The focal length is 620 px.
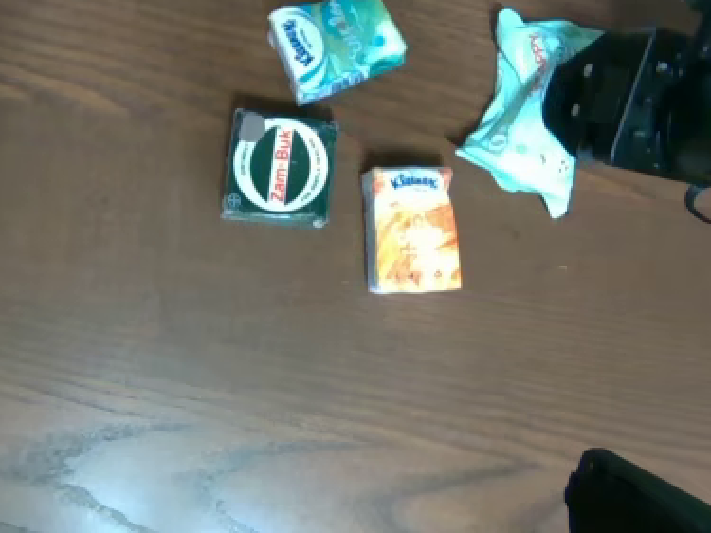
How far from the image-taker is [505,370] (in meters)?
0.41

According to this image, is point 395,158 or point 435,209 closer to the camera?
point 435,209

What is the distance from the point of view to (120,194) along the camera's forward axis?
35.8cm

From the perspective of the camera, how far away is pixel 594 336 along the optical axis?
0.42 metres

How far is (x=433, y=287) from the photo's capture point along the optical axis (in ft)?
1.22

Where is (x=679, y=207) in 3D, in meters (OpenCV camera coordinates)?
(0.214, -0.039, 0.444)

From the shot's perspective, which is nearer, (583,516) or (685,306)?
(583,516)

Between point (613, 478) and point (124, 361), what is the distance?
1.036ft

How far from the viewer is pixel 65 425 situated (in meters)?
0.34

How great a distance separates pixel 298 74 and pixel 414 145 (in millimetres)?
92

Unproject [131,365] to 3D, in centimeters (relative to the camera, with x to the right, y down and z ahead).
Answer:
(-13.4, 5.9, 35.3)

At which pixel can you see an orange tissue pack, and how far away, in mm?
[416, 228], 365 mm

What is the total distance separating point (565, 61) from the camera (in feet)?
1.23

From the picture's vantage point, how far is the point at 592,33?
1.386ft

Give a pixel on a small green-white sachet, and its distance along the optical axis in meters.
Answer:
(528, 110), 0.402 meters

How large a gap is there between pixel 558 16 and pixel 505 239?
0.516 feet

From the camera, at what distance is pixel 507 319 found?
410 millimetres

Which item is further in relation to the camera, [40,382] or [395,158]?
[395,158]

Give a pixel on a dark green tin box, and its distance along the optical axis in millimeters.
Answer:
(281, 167), 359 millimeters

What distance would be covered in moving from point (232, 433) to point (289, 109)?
20.4 cm
